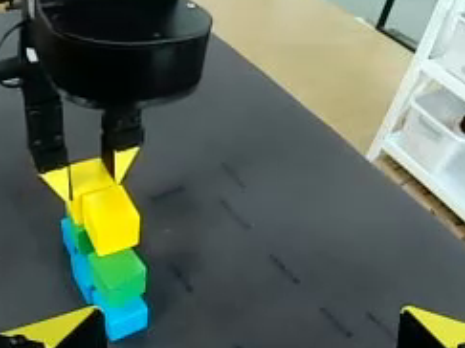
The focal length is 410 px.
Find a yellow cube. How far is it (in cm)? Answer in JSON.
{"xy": [111, 218], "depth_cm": 23.5}
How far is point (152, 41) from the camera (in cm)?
12.3
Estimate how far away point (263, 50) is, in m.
2.437
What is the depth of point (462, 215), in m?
1.521
